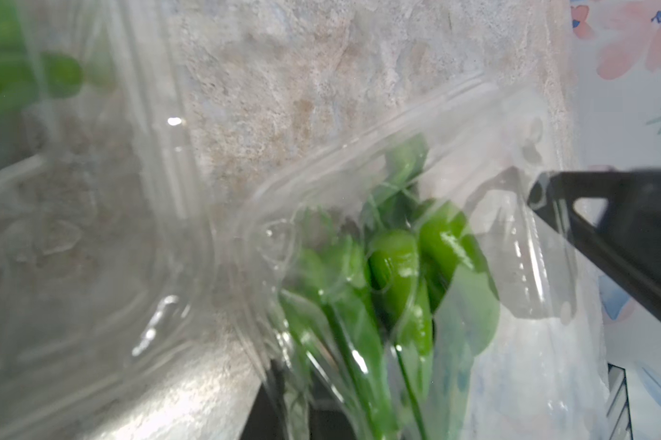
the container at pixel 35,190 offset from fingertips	Left by 7.3 cm / up by 4.8 cm / forward by 1.7 cm.
